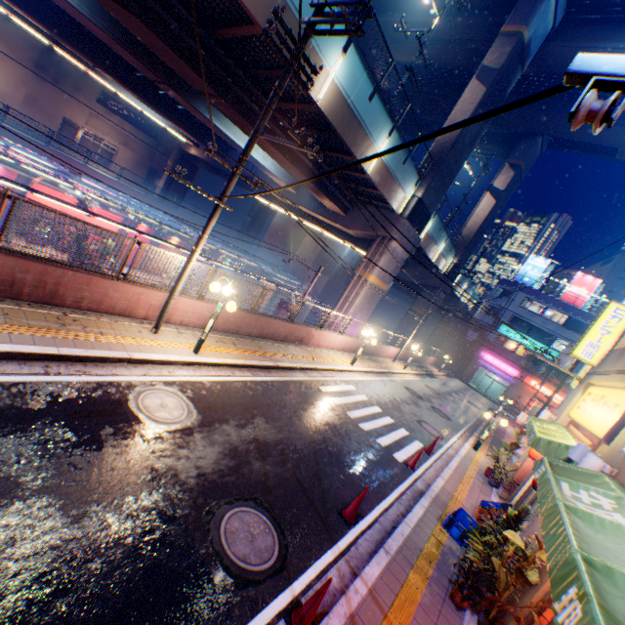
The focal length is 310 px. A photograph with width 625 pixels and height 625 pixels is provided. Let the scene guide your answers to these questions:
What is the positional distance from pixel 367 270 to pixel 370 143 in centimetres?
790

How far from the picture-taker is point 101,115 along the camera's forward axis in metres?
39.7

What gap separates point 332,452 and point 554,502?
585 centimetres

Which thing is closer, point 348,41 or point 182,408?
point 182,408

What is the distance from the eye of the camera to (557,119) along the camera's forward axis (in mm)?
26172

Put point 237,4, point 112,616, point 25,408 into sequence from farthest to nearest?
1. point 237,4
2. point 25,408
3. point 112,616

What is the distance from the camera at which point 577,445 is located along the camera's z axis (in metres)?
6.89

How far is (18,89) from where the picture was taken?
1336 inches

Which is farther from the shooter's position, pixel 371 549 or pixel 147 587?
pixel 371 549

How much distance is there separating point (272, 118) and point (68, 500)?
16077mm

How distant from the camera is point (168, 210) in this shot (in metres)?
30.9

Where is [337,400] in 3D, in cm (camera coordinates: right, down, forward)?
(99, 352, 1246)

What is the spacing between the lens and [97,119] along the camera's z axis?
39.8 m

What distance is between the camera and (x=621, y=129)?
23.8 metres

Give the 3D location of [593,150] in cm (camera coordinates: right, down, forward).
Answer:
(2660, -1531, 2961)

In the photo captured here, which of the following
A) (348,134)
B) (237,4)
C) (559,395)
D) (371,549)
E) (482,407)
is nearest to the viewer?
(371,549)

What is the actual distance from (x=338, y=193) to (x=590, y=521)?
19.6 meters

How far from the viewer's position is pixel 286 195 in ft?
84.9

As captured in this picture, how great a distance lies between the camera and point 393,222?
20.3 metres

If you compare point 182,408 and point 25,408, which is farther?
point 182,408

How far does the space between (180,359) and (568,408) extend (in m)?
13.6

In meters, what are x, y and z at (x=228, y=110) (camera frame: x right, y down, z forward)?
(-3.84, -9.17, 14.20)

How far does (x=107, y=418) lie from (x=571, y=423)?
1420cm
